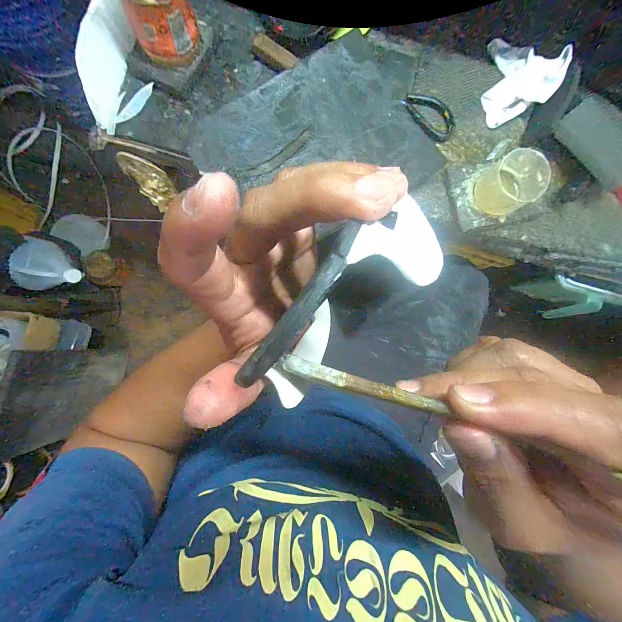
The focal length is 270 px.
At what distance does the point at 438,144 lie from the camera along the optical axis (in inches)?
15.43

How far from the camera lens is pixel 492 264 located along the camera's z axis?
42.5 centimetres

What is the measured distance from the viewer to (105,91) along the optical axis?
1.188ft

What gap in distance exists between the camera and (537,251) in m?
0.41

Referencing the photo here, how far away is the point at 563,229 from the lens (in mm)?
393

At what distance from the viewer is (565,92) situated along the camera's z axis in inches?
14.22

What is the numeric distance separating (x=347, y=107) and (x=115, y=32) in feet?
1.03

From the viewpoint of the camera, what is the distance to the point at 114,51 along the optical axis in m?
0.35

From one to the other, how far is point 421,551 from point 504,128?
0.52 metres

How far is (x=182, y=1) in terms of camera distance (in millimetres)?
348

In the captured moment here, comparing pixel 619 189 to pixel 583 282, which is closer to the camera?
pixel 619 189

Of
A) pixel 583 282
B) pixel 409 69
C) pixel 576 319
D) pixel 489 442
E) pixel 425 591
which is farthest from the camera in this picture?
pixel 576 319

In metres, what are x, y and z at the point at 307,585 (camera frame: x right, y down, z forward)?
(-0.002, 0.149, 0.147)

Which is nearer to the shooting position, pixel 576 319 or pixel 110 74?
pixel 110 74

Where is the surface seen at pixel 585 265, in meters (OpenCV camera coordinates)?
(0.431, -0.071, 0.423)

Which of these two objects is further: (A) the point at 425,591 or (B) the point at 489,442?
(A) the point at 425,591

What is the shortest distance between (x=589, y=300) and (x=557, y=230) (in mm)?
167

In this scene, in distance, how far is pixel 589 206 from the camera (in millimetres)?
393

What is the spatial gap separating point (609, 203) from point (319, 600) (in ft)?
1.91

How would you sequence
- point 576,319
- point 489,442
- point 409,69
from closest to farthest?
point 489,442 → point 409,69 → point 576,319

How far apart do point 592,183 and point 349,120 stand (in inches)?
13.92

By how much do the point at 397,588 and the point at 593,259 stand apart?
0.52 metres

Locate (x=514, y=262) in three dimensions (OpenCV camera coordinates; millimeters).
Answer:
(323, -76, 426)
